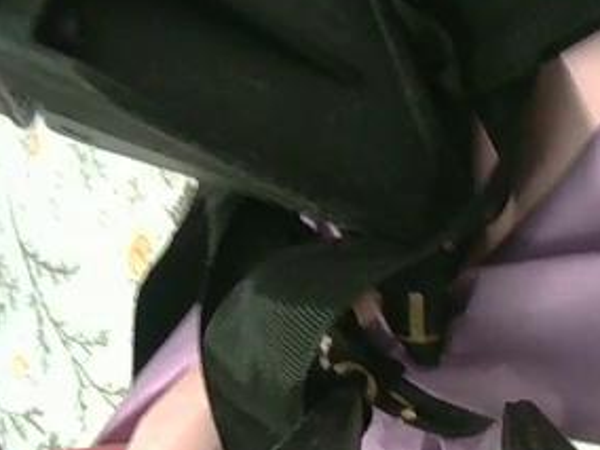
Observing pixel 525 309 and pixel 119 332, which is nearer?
pixel 525 309

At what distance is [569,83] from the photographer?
0.128 metres

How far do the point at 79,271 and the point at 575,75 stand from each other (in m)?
0.232

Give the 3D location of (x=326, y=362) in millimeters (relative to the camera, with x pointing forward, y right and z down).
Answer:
(161, 5, 27)

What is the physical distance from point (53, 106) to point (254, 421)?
0.219 ft

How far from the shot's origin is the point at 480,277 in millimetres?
145

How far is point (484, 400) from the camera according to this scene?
6.01 inches

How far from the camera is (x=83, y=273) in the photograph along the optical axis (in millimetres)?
317

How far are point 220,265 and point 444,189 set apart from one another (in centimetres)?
4.9

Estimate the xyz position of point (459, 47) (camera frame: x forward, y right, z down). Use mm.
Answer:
(144, 28, -30)

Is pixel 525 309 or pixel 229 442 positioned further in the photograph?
pixel 229 442

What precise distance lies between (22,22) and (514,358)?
0.092 m

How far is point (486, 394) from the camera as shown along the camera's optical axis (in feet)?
0.496

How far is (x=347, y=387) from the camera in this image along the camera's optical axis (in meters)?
0.162

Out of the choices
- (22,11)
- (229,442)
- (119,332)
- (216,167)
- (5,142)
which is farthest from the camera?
(5,142)

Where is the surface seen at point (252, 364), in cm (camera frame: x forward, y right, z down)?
(15.4, -0.8, 2.6)

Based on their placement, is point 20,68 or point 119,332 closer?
point 20,68

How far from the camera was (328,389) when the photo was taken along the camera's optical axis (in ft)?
0.527

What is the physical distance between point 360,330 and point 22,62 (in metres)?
0.078

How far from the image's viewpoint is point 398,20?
0.146 metres

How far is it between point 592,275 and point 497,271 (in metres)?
0.020

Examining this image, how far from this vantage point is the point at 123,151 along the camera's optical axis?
0.529 feet

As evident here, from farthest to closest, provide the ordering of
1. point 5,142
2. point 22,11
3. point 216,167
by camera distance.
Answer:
point 5,142
point 216,167
point 22,11
